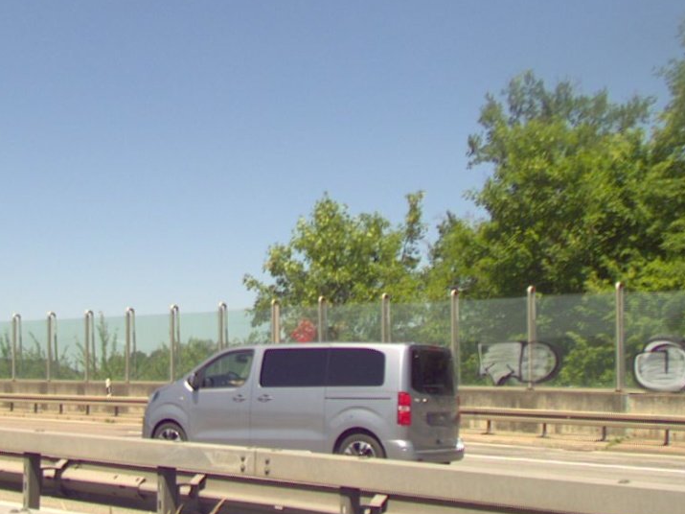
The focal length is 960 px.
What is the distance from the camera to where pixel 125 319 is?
31802 millimetres

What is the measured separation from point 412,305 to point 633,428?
20.6m

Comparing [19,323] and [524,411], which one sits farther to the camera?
[19,323]

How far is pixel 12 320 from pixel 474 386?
87.7 feet

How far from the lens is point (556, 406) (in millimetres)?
11462

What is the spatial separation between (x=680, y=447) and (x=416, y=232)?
24.0 meters

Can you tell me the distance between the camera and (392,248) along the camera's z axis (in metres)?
35.5

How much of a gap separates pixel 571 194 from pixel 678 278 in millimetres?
3611

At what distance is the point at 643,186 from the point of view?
27592mm

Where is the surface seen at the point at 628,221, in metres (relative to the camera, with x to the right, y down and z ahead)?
(7.48, -0.86, 27.97)

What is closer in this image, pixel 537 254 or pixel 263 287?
pixel 537 254

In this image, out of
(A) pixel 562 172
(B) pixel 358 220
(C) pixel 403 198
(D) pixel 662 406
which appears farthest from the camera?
(B) pixel 358 220

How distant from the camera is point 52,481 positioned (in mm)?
6766

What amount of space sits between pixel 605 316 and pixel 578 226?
2691 mm

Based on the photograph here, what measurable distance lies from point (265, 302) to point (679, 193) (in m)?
13.8

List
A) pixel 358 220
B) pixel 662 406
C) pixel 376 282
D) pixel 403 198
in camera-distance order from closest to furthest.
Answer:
pixel 662 406 < pixel 376 282 < pixel 403 198 < pixel 358 220

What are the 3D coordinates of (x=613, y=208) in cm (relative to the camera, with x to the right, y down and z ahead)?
(704, -118, 2781)

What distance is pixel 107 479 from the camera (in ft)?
21.4

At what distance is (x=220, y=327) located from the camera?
29.9m

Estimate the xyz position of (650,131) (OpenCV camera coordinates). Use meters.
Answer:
(7.99, -3.14, 28.09)

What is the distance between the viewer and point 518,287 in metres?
28.3

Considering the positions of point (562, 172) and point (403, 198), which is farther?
point (403, 198)

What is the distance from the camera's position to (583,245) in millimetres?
26705
